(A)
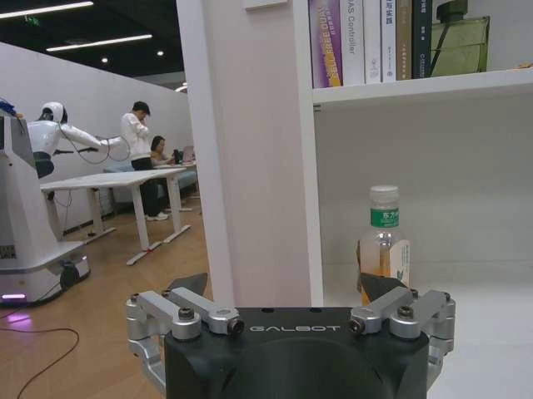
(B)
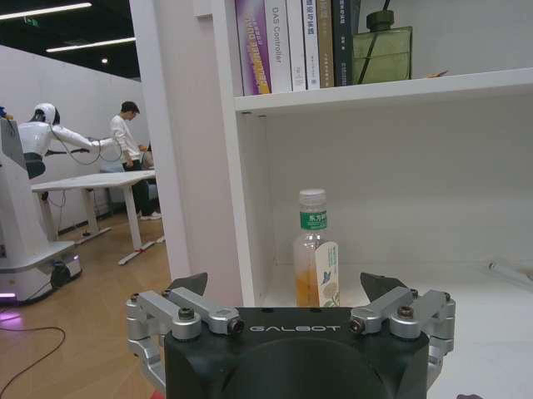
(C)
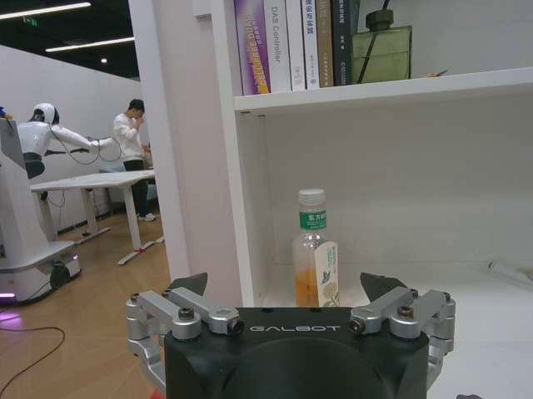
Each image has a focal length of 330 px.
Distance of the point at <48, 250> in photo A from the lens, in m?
2.36m.

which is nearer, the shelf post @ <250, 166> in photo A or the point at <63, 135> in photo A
The shelf post @ <250, 166> in photo A.

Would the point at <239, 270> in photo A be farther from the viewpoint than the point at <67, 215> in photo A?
No.

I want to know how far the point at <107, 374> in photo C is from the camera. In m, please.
1.54m.

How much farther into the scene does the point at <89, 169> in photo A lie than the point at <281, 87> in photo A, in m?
3.63m.

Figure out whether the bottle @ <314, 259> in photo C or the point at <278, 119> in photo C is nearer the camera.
The bottle @ <314, 259> in photo C.

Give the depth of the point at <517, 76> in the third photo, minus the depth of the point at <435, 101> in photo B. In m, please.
-0.19m.

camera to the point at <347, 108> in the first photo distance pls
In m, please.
0.58m.

